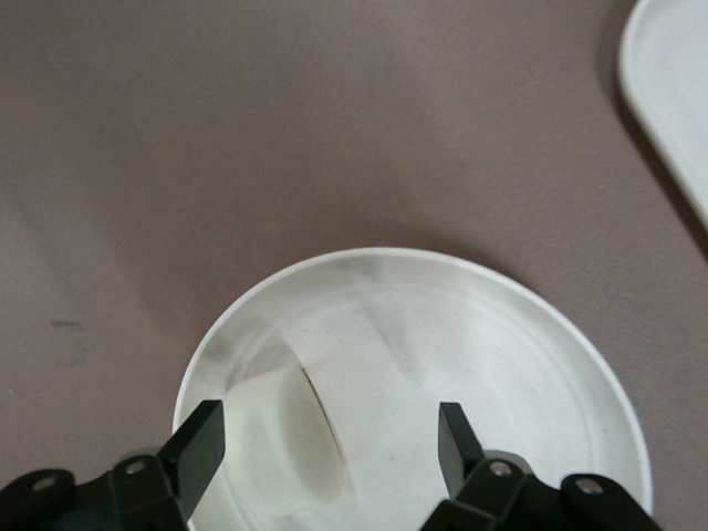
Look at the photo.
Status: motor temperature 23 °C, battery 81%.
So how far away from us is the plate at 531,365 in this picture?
Close to 17.8 cm.
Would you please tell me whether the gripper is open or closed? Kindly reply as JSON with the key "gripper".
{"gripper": "open"}
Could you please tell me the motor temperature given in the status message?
The motor temperature is 23 °C.
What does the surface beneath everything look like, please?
A plain brownish-grey surface
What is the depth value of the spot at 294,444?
19.5 cm or so.
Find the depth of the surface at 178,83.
It's 19.8 cm away.
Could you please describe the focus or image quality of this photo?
Slightly soft and grainy
